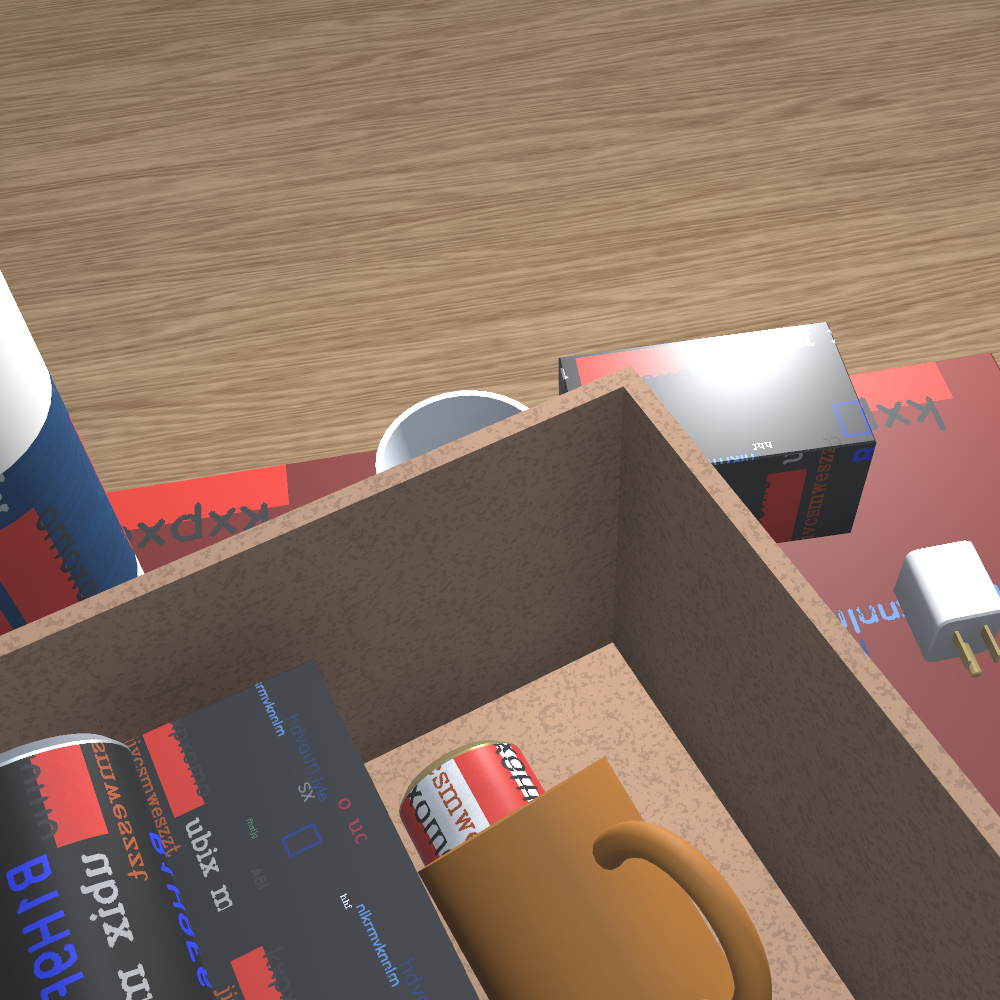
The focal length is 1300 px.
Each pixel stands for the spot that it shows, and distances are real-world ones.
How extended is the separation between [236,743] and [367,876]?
6.1cm

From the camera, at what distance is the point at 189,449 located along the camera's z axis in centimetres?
156.6

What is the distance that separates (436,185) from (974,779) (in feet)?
4.768

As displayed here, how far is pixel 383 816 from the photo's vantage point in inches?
15.40

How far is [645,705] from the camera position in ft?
1.809

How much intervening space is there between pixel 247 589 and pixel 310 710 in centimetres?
4.4

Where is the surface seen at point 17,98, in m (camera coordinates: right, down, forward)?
(-0.746, -0.621, 2.012)

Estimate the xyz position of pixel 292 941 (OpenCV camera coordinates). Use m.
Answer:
(-0.059, 0.125, 0.370)

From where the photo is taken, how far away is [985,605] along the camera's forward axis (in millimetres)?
537

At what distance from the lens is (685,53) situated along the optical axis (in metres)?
2.000

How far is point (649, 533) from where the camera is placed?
473 mm

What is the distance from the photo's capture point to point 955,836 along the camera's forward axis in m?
0.352

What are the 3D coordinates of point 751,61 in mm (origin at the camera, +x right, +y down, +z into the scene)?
(383, -667, 1980)

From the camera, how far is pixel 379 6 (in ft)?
6.946

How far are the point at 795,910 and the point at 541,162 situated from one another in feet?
4.944

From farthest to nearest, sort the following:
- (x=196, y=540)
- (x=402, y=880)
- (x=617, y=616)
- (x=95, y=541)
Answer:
(x=196, y=540) > (x=617, y=616) > (x=95, y=541) > (x=402, y=880)

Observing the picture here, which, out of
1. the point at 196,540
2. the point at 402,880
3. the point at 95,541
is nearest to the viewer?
the point at 402,880

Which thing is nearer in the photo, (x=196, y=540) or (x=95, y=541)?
(x=95, y=541)

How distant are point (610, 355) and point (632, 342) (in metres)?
1.066

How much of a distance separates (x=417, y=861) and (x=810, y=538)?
0.764ft

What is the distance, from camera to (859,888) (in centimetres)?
42.8

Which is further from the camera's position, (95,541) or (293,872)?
(95,541)
